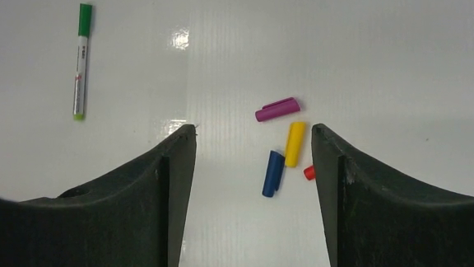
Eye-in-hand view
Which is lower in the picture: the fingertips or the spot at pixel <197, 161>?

The spot at pixel <197, 161>.

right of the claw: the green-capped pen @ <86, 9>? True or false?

False.

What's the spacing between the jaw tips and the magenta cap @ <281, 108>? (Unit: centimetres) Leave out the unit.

14.8

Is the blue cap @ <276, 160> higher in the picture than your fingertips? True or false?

False.

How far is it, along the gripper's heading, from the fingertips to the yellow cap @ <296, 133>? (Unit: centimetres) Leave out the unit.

7.4

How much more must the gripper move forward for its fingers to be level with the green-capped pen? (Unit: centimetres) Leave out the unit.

24.3

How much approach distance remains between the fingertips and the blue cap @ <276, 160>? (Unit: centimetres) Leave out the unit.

5.8

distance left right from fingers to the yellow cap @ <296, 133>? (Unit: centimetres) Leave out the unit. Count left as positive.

-3.8

